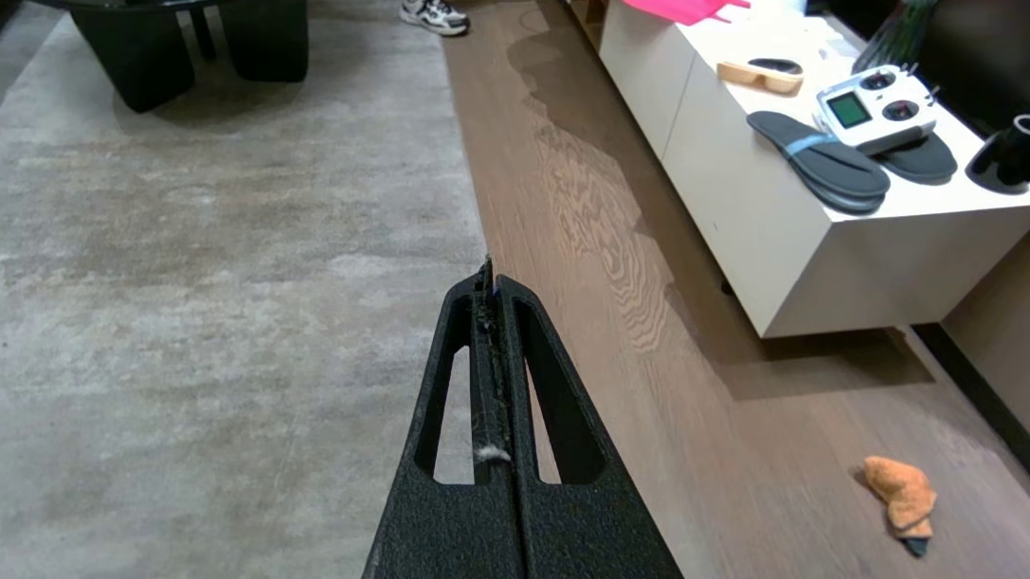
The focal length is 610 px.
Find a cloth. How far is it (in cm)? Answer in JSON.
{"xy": [900, 488], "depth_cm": 102.8}
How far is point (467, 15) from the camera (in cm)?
227.4
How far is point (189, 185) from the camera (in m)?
1.63
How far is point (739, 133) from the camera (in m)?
1.17
